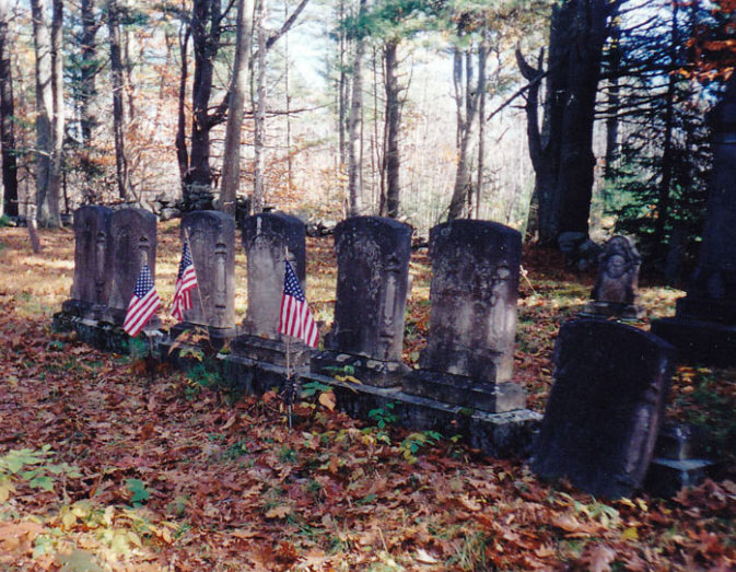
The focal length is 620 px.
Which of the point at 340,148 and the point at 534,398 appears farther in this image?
the point at 340,148

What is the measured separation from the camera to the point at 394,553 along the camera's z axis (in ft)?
12.1

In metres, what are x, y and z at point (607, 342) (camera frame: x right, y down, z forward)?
(1.72, 0.41, 4.38)

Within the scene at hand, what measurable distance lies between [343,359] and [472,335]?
1.50m

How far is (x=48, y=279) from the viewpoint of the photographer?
13372 mm

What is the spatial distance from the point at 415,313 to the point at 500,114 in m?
30.9

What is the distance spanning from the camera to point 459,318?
18.1 ft

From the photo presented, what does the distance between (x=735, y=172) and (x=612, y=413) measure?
14.7ft

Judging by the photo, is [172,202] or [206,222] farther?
[172,202]

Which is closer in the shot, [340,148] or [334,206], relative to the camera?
[334,206]

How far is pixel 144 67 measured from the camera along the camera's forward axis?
28058 mm

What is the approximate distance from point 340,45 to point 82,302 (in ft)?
75.3

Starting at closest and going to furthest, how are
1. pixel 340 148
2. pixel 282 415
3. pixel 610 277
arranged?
pixel 282 415 < pixel 610 277 < pixel 340 148

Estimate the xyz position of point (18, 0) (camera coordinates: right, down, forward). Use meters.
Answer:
(-14.91, -12.16, 26.65)

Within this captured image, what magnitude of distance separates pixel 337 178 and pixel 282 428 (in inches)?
787

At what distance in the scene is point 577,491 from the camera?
169 inches

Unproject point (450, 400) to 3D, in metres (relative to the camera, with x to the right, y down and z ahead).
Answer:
(0.73, 1.02, 5.46)

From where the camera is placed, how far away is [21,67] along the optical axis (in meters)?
32.8

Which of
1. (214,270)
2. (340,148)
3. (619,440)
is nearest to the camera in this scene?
(619,440)

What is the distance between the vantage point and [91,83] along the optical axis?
26542 mm

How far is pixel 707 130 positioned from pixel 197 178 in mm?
16425

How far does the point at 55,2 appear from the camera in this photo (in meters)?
20.0

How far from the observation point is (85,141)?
25143mm
